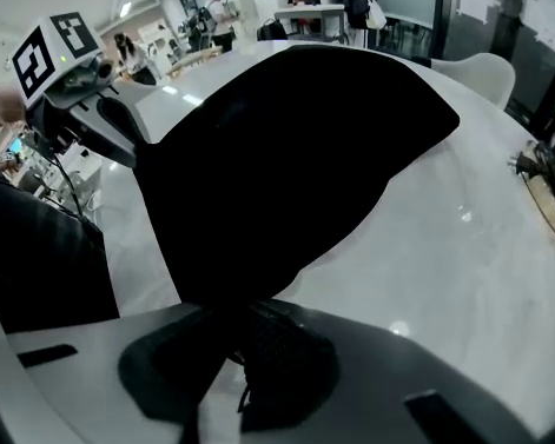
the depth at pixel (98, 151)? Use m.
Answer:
It's about 0.116 m away.
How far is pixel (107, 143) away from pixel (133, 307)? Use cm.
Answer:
My estimate is 16.7 cm.
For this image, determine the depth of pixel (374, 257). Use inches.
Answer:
I'd say 5.5 in.
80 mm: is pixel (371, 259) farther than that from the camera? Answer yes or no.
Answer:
Yes.
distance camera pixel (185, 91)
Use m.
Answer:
Roughly 0.326 m.
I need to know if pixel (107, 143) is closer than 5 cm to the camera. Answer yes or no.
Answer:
No.
